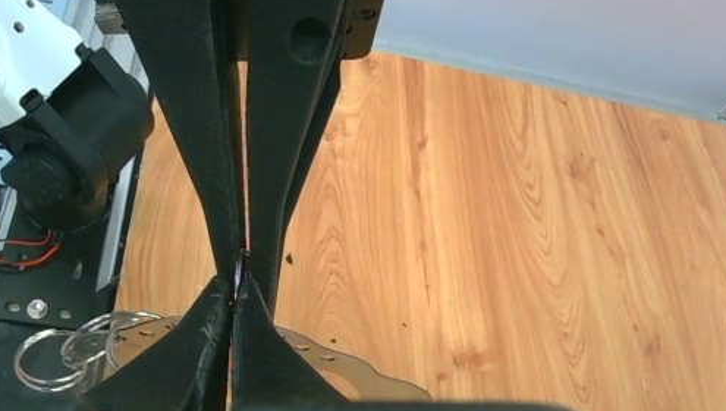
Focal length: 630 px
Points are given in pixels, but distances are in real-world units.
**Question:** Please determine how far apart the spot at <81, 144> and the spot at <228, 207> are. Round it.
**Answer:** 24 centimeters

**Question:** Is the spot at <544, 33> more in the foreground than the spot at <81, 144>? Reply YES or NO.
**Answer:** NO

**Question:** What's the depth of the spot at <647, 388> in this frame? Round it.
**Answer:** 57 centimeters

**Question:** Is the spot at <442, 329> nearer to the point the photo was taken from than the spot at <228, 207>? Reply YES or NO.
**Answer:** NO

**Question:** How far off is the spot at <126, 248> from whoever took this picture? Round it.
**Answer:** 46 centimeters

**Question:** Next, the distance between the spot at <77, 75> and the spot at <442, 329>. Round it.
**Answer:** 34 centimeters

